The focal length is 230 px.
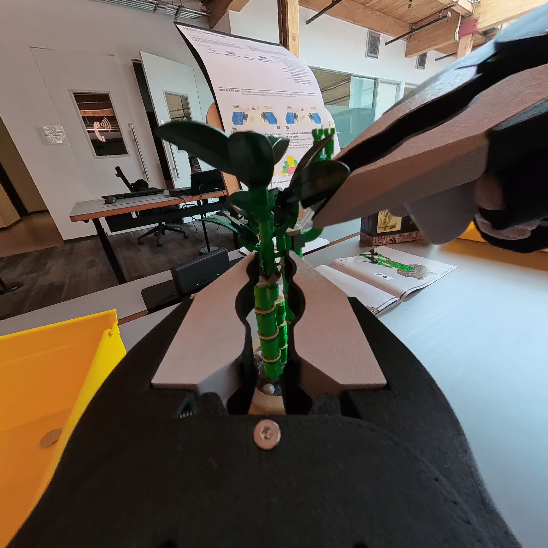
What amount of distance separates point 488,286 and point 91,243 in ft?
14.534

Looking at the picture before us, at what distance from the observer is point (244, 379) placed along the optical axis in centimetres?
7.7

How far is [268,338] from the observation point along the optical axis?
182mm

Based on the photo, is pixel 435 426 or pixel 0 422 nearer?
pixel 435 426

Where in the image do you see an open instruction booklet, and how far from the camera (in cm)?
(385, 275), 46.1 cm

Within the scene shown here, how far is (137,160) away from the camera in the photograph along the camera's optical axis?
3.760 m

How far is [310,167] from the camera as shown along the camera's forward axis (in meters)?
0.106

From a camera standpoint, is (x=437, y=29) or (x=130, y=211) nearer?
(x=130, y=211)

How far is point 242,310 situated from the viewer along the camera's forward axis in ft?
0.312

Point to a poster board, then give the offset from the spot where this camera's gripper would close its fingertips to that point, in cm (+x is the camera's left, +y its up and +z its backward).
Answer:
(267, 89), offset (1.5, 38.5, -34.4)

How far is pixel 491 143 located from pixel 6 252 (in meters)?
5.300

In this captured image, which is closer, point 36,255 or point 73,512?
point 73,512

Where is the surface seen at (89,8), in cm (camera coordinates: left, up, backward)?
(236.6, 340.0, -294.3)

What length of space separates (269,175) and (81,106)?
4721 mm

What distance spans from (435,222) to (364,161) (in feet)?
0.153

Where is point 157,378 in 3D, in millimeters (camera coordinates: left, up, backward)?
(33, -30, -65)

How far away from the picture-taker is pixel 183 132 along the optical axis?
0.072m

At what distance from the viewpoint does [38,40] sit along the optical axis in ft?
9.254

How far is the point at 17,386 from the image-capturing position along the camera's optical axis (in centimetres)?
22.9

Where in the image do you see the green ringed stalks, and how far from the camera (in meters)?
(268,335), 0.181 meters
